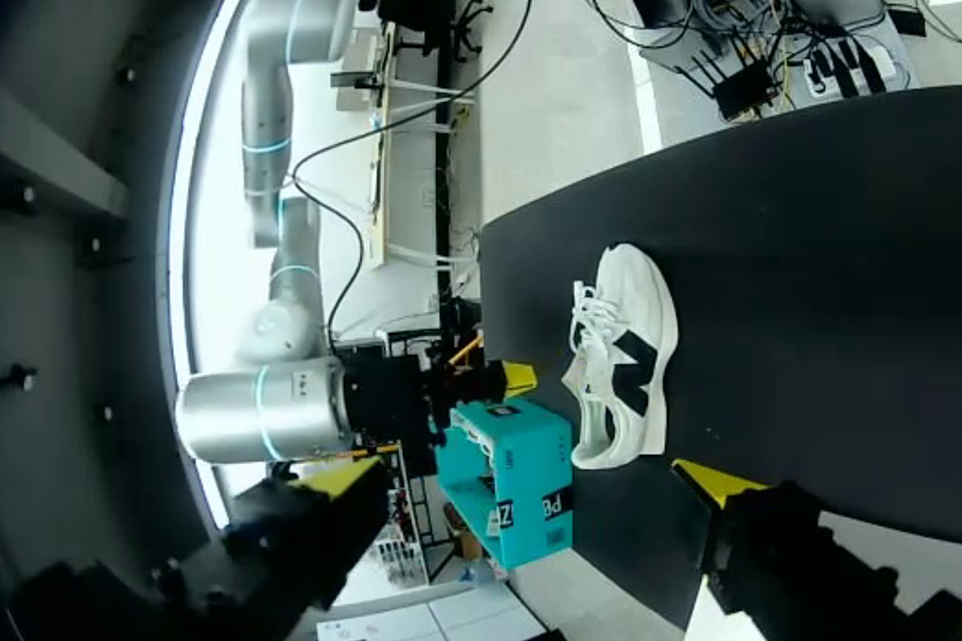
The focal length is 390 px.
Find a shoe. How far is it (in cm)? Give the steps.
Pixel: (628, 359)
Opposite edges: (607, 469), (633, 247)
Span in pixels = √((633 − 607)² + (469 − 247)²) = 224 px
Real span ≈ 28.2 cm
Depth = focal length × real span ÷ span in pixels = 390 × 28.2 ÷ 224 = 49.1 cm
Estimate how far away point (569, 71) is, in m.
1.705
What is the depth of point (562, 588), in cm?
227.0
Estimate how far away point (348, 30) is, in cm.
39.6
